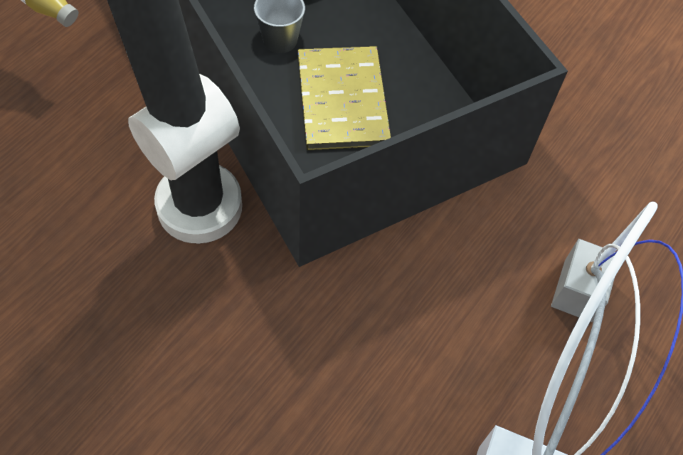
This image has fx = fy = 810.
Q: the depth at the cup at (279, 15)?
A: Looks like 1.36m.
Q: Could you tell me how far apart the book at (342, 98) and the cup at (279, 15) really are?
A: Best guess: 0.19m.
Q: which one closer to camera, the book at (342, 98) or the surface at (33, 345)?
A: The surface at (33, 345), by the look of it.
